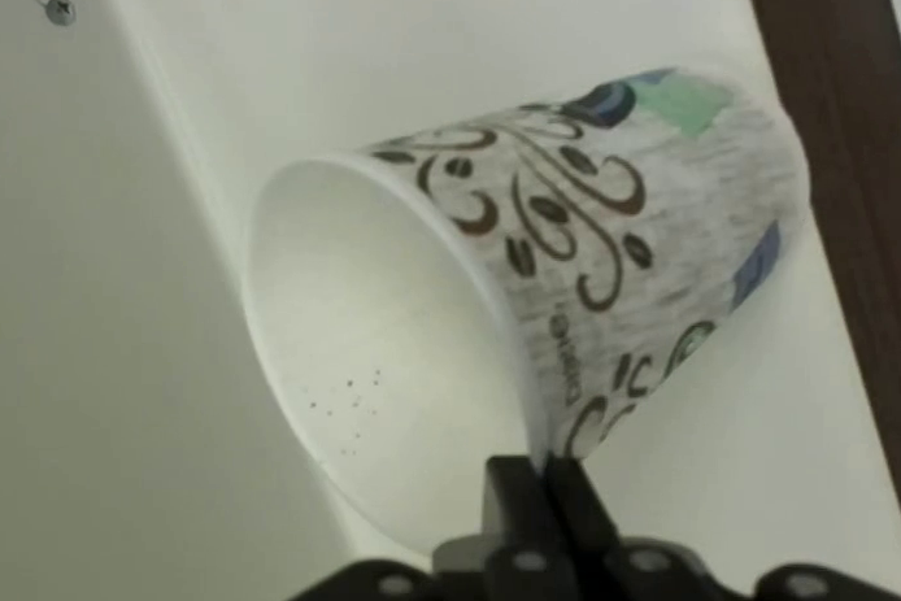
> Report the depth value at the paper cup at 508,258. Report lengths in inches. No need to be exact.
~6in
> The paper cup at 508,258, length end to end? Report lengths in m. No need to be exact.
~0.13m
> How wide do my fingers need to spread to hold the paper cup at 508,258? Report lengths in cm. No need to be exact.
~6cm
